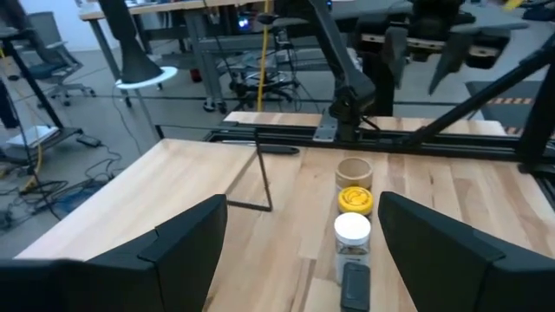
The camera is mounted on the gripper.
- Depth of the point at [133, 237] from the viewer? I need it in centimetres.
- It's roughly 33.2 cm from the lens.
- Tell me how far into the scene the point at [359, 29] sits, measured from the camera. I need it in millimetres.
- The depth is 408 mm.
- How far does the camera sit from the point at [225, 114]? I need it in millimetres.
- I'd say 2818 mm.
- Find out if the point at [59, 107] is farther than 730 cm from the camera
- no
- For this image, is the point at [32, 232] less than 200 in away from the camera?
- yes
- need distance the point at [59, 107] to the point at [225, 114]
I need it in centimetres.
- They're about 237.6 cm apart.
